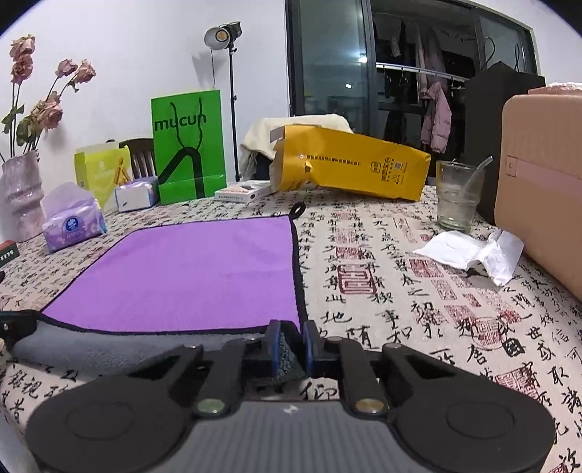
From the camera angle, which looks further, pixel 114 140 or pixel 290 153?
pixel 114 140

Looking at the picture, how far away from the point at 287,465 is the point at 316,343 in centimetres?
6.2

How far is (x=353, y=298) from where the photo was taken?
0.236 metres

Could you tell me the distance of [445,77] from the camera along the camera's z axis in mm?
2073

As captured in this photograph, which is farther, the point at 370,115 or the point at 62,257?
the point at 370,115

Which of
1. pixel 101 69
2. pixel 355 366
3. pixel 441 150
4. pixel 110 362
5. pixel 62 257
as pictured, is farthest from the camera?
pixel 441 150

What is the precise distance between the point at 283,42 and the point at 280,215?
196.8 cm

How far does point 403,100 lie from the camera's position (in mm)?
2658

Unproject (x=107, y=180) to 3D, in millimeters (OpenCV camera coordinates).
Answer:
(-526, -232, 615)

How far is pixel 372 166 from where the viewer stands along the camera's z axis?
497mm

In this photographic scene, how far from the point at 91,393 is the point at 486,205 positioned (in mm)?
567

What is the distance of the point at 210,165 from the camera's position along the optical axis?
24.18 inches

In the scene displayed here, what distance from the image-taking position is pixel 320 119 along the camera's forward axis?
1.340 meters

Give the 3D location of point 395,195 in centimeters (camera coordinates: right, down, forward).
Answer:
(21.8, -13.9, 52.9)

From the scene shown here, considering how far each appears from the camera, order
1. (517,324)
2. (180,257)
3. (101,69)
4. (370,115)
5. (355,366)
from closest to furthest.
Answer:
1. (355,366)
2. (517,324)
3. (180,257)
4. (101,69)
5. (370,115)

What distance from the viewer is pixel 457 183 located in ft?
1.147

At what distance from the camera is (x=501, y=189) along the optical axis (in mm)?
319

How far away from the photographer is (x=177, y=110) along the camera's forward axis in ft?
1.733

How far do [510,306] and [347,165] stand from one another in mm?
383

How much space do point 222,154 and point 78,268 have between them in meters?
0.434

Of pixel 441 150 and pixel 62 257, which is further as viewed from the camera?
pixel 441 150

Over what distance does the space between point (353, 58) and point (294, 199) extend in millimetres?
1915

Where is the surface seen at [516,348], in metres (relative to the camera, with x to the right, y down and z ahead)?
(0.180, 0.069, 0.153)
